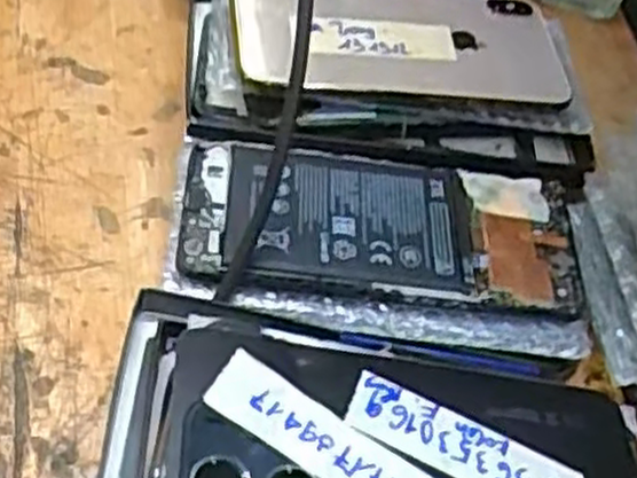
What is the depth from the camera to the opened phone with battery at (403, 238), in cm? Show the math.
Opposite edges: (181, 210), (571, 243)
True span across the view ~ 16.0 cm
Span in pixels = sqrt((571 - 181)**2 + (243 - 210)**2) = 391 px
Focal length ~ 910 px
Depth = focal length * true span / span in pixels = 910 * 16.0 / 391 = 37.2 cm
